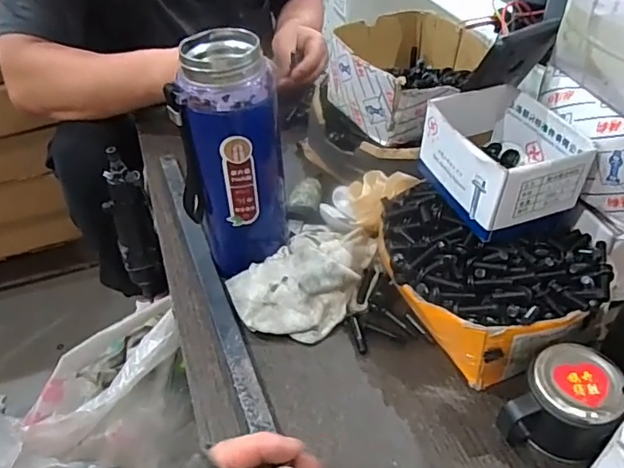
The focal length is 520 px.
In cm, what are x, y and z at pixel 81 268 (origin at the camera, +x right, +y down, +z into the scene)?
(-63.9, 9.6, 145.4)

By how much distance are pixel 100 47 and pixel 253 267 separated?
22.97 inches

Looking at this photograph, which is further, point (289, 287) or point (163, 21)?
point (163, 21)

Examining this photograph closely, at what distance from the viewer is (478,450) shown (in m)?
0.39

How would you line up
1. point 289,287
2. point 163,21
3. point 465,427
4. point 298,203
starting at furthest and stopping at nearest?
point 163,21
point 298,203
point 289,287
point 465,427

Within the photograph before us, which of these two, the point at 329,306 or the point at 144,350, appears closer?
the point at 329,306

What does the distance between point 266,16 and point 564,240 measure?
0.75 m

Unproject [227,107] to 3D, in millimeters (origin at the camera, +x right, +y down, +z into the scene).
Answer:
(-66, -99, 408)

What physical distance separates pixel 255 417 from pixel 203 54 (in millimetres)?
286

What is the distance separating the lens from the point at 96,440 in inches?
26.35

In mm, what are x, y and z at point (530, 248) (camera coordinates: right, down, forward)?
(175, 12, 420)

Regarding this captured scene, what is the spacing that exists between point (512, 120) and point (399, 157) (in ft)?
0.37

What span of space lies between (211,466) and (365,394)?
6.69 inches

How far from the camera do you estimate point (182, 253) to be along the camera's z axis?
0.55 meters

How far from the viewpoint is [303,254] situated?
1.599ft

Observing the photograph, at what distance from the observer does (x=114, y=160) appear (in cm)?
65.2

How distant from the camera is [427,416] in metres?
0.41

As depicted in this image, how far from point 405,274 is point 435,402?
10.3 cm

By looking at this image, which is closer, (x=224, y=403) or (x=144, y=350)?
(x=224, y=403)

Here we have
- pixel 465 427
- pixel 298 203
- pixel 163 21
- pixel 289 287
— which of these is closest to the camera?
pixel 465 427

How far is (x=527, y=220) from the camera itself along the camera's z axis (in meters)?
0.41

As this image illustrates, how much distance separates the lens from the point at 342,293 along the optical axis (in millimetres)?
483

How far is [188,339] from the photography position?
468 millimetres
